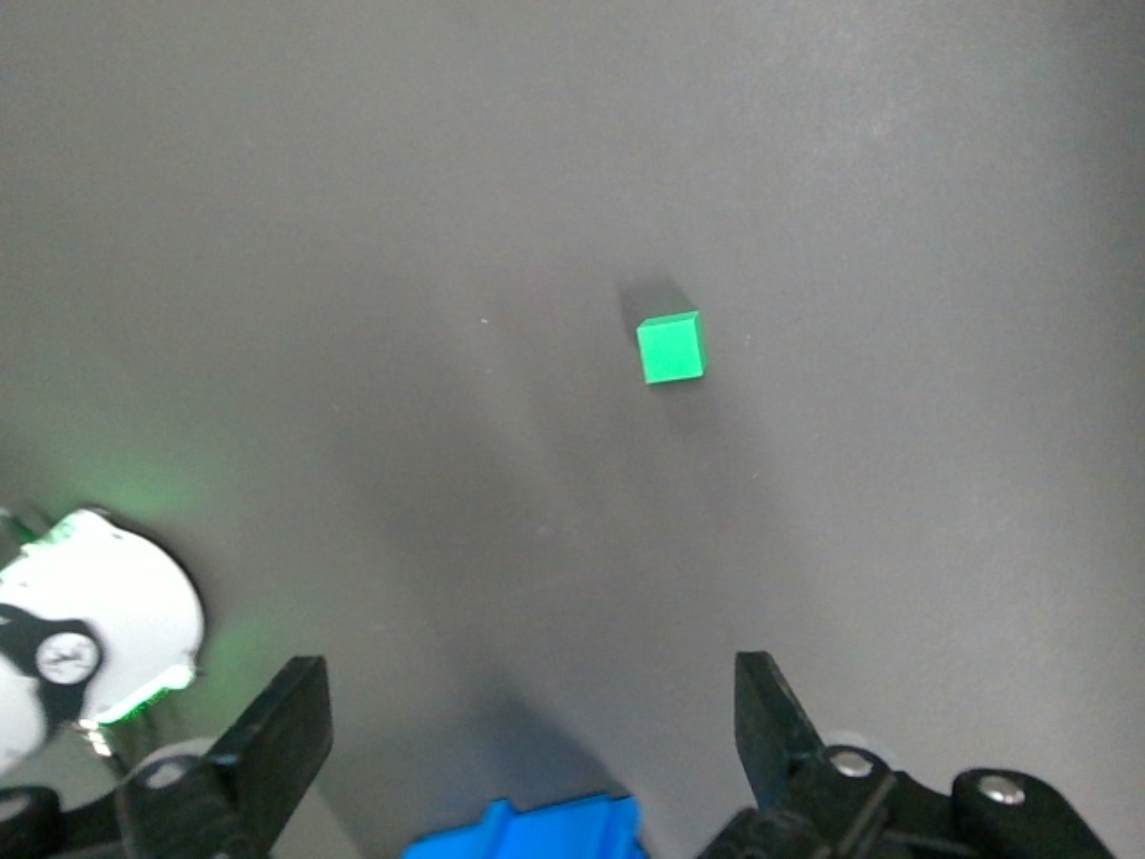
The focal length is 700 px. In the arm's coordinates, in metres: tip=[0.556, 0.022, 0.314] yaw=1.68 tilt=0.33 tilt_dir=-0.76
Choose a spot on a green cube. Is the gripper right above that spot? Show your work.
Green cube: pixel (670, 340)
Where the gripper would land: (682, 393)
Gap right in the image ≈ -0.006 m
Gap up in the image ≈ 0.039 m
Image right, in the arm's axes = (cos(yaw), sin(yaw)) = (cos(1.68), sin(1.68)) = (-0.109, 0.994)
Image up, in the arm's axes = (-sin(yaw), cos(yaw)) = (-0.994, -0.109)
Move = gap right × image right + gap up × image up = -0.006 × (-0.109, 0.994) + 0.039 × (-0.994, -0.109) = (-0.038, -0.010) m
New position = tip + move = (0.556, 0.022) + (-0.038, -0.010) = (0.518, 0.012) m
Distance to move = √((-0.038)² + (-0.010)²) = 0.039 m
Lined up (within 0.02 m)? 0.039 ≥ 0.02, so no
